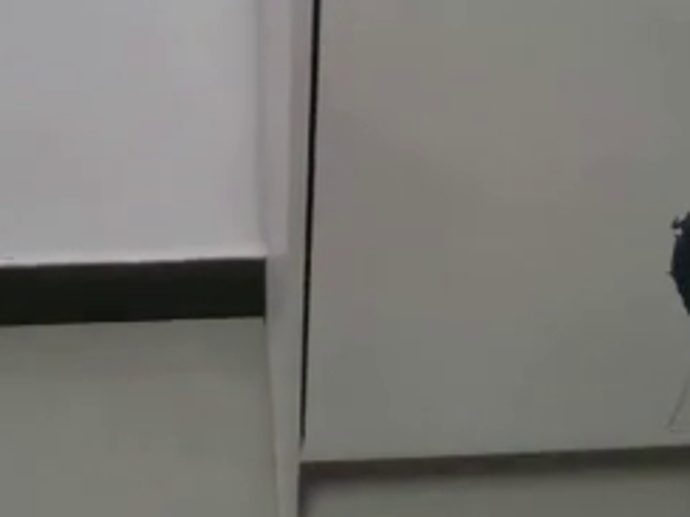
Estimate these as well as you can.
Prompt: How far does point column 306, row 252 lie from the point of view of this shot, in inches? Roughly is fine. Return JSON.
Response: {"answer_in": 20}

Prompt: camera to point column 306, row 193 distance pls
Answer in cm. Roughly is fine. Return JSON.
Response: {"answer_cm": 48}

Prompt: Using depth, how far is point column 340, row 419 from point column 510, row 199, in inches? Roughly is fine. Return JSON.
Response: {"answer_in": 8}

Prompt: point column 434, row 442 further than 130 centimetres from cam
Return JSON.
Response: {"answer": false}

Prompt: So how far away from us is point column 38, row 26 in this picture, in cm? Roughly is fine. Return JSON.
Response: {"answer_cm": 71}

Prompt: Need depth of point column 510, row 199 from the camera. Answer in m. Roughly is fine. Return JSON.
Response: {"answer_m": 0.50}

